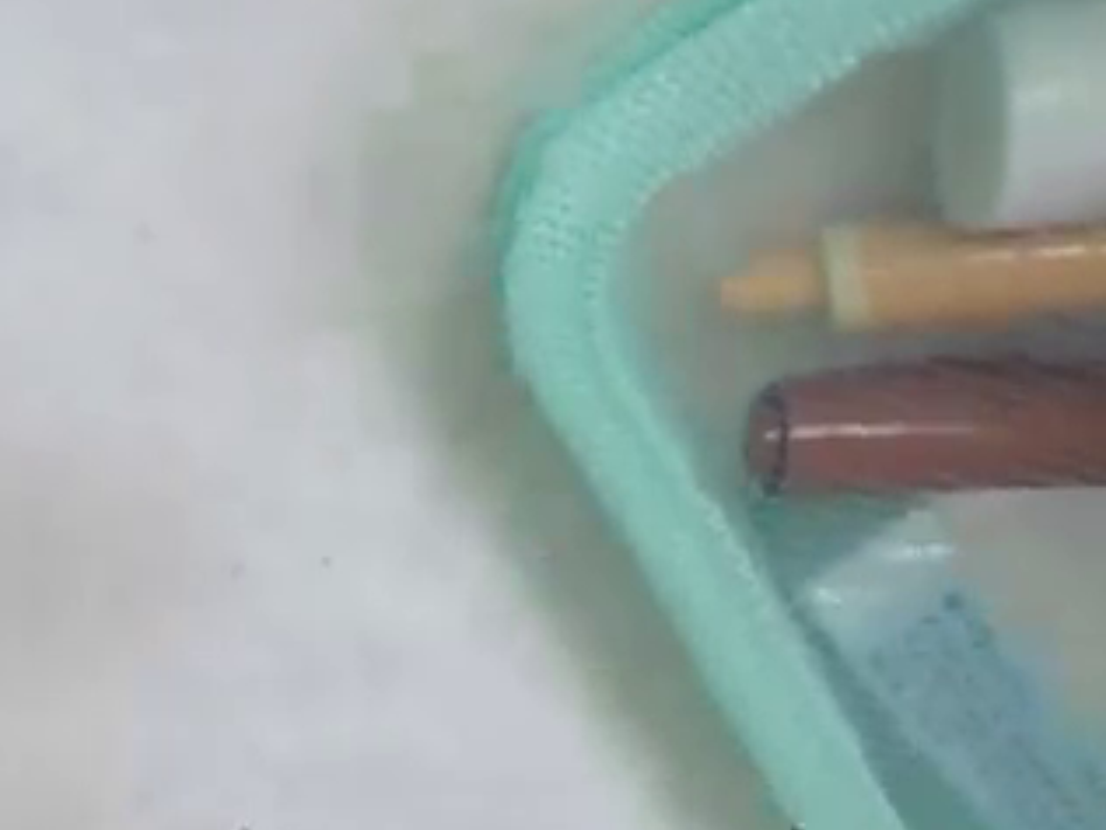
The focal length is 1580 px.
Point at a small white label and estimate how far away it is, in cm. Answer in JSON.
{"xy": [1051, 803], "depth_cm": 20.7}
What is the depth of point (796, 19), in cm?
15.0
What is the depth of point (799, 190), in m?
0.165
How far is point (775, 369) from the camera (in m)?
0.175
